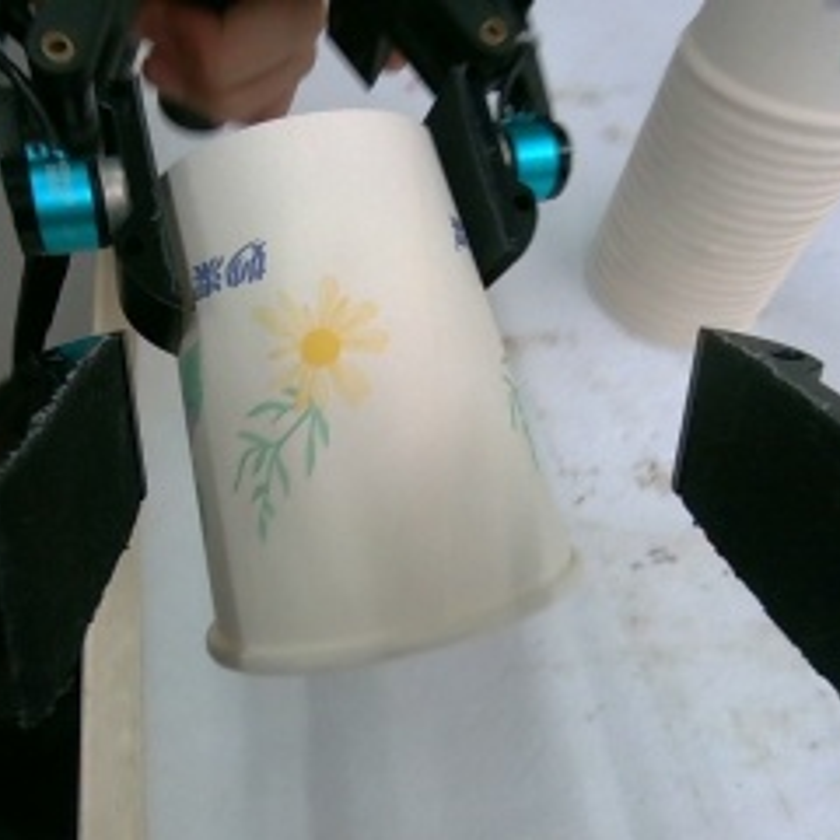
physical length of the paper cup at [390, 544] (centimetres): 8.4
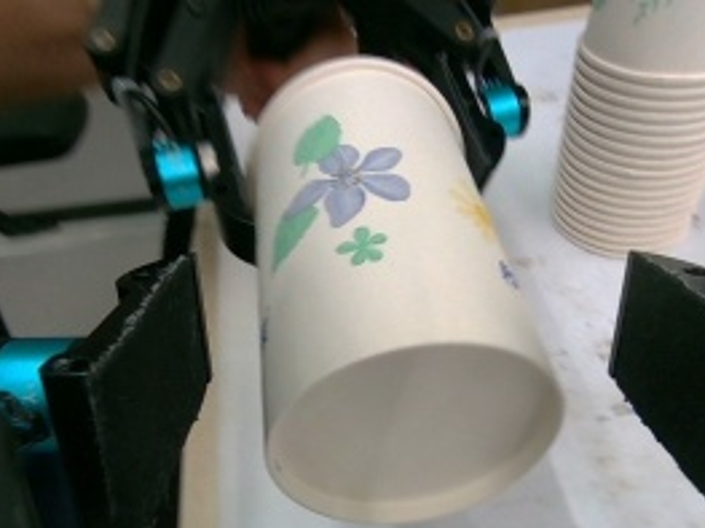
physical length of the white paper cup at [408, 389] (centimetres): 10.0
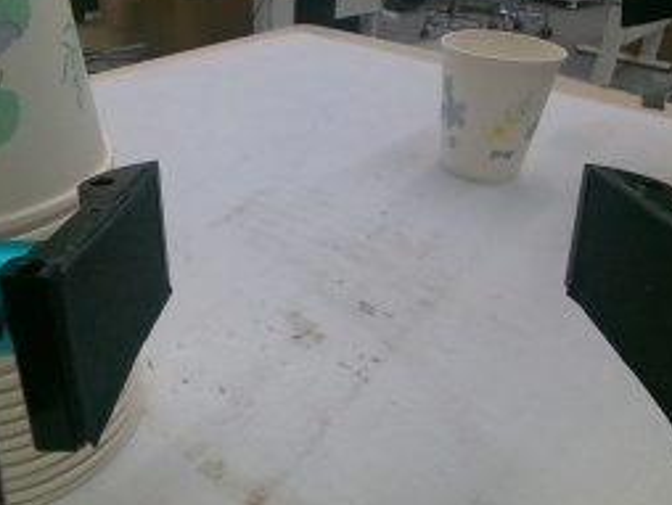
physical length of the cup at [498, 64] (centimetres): 9.7
